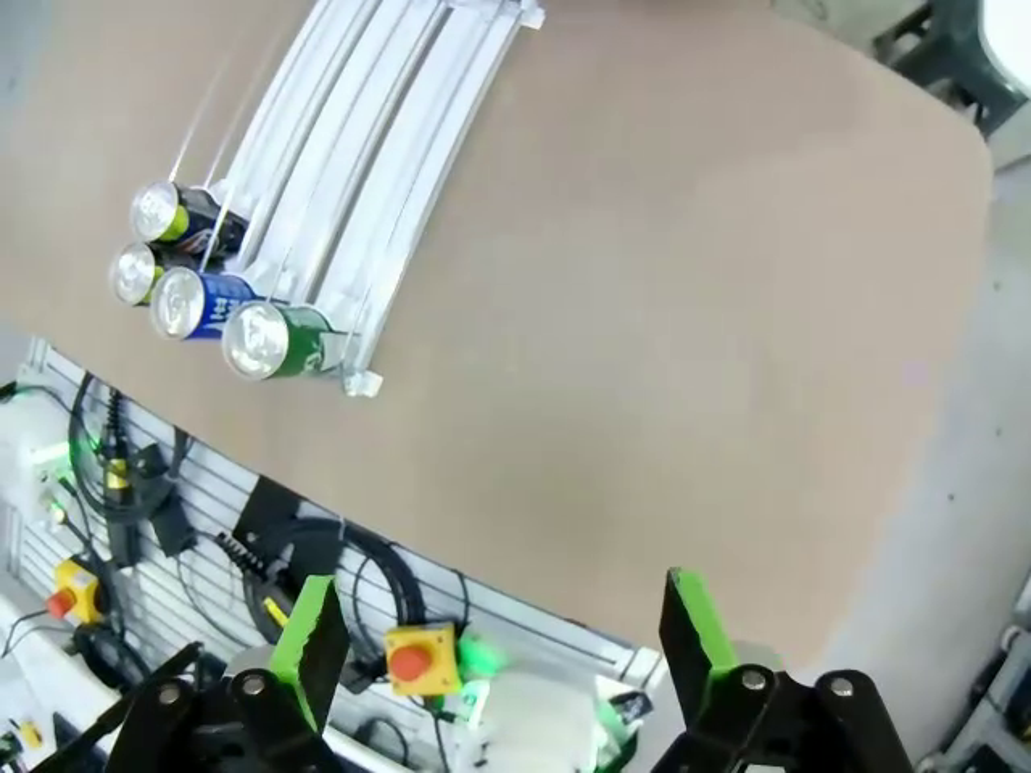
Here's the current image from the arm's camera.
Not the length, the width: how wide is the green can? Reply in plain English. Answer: 0.046 m
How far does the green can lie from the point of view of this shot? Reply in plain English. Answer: Estimated at 0.356 m.
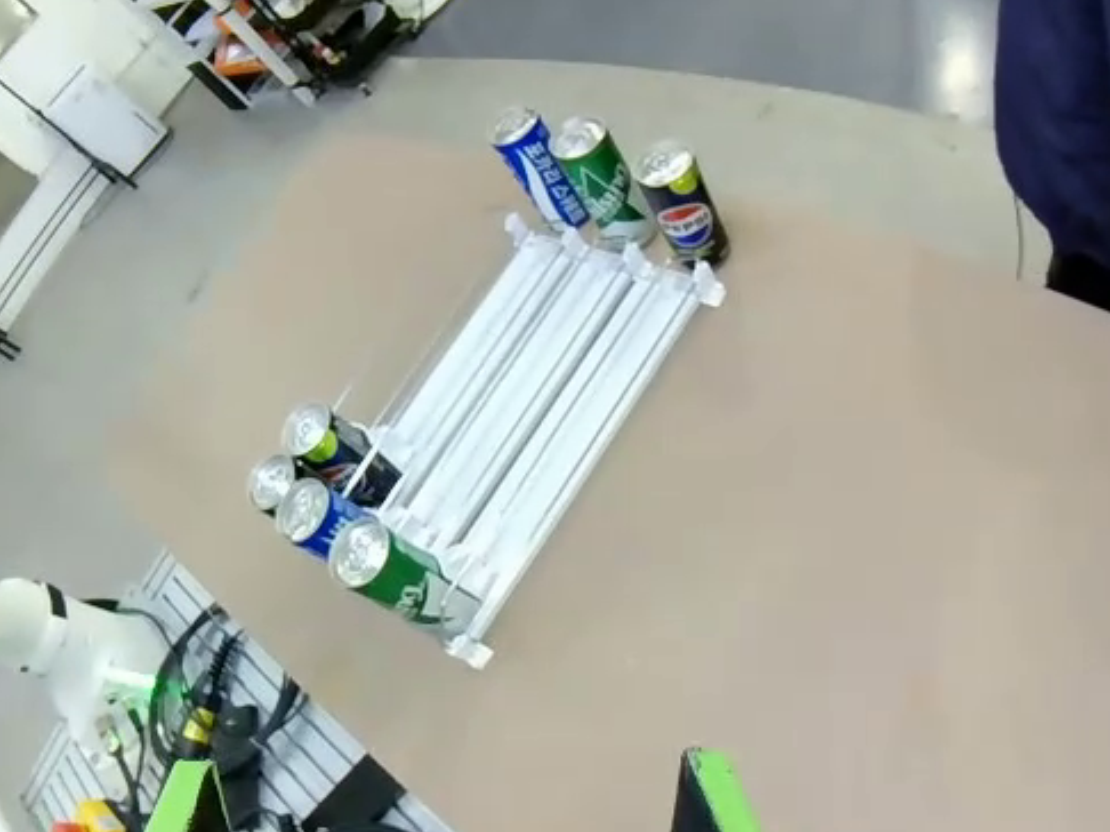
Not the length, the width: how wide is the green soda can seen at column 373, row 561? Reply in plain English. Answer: 0.046 m
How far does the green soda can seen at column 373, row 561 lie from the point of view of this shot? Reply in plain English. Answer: Estimated at 0.568 m.
